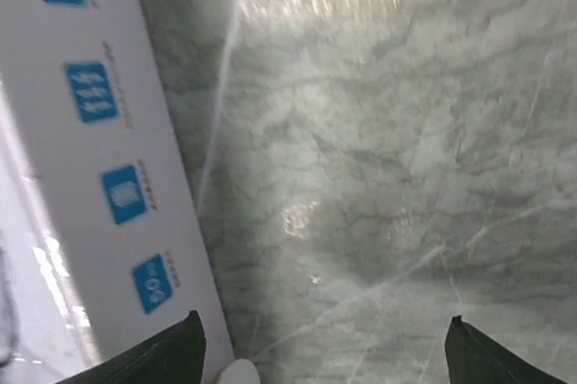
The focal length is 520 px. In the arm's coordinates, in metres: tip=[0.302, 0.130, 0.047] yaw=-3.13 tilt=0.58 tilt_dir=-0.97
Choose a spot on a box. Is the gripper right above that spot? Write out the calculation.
Box: at (57, 252)
Going straight down, the gripper lands at: (361, 286)
Gap right in the image ≈ -0.062 m
Gap up in the image ≈ 0.028 m
Image right, in the arm's axes = (cos(yaw), sin(yaw)) = (cos(-3.13), sin(-3.13)) = (-1.000, -0.012)
Image up, in the arm's axes = (-sin(yaw), cos(yaw)) = (0.012, -1.000)
Move = gap right × image right + gap up × image up = -0.062 × (-1.000, -0.012) + 0.028 × (0.012, -1.000) = (0.062, -0.027) m
New position = tip + move = (0.302, 0.130) + (0.062, -0.027) = (0.364, 0.103) m
Distance to move = √(0.062² + (-0.027)²) = 0.068 m
Lined up (within 0.02 m)? 0.068 ≥ 0.02, so no
